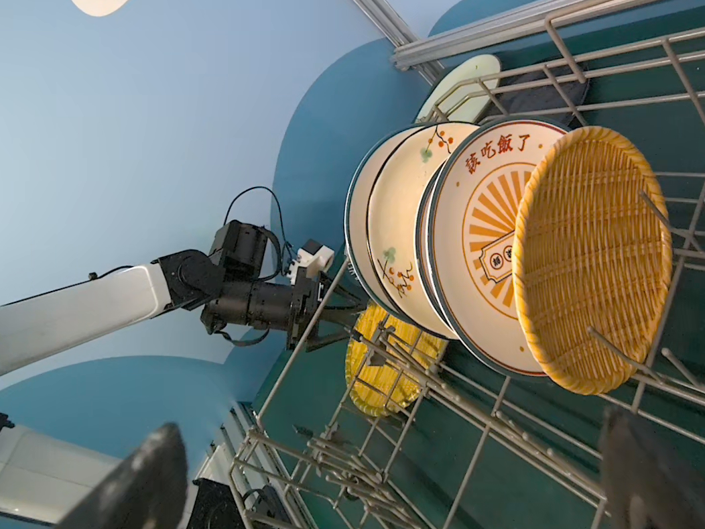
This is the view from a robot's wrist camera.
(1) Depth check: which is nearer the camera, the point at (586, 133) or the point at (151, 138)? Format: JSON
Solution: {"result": "point at (586, 133)"}
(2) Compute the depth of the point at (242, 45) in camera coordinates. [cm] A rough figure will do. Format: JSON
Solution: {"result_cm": 75}
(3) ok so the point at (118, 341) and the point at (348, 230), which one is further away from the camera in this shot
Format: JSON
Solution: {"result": "point at (118, 341)"}
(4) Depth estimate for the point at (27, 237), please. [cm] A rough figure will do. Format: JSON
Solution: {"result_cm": 68}
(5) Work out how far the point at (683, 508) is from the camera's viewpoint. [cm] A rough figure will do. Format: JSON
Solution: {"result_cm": 7}
